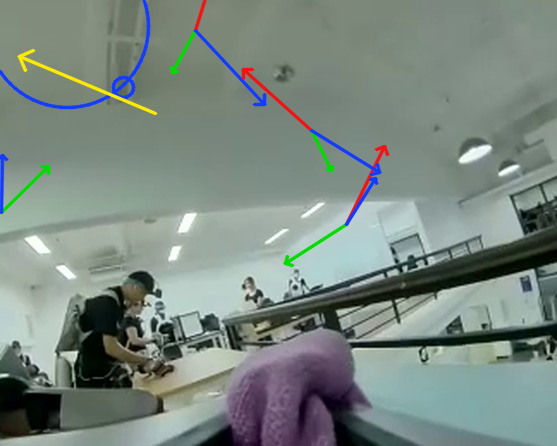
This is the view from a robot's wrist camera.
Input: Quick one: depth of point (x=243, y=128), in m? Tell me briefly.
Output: Depth: 3.08m.
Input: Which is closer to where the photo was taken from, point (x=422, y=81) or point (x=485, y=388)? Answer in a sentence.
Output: The closer one is point (x=485, y=388).
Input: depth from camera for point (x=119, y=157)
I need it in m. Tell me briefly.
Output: About 2.35m from the camera.
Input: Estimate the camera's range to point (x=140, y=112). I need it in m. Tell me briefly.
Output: Roughly 2.57m.
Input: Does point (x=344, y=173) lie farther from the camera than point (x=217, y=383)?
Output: Yes.
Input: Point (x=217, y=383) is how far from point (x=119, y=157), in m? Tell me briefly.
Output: approx 2.24m
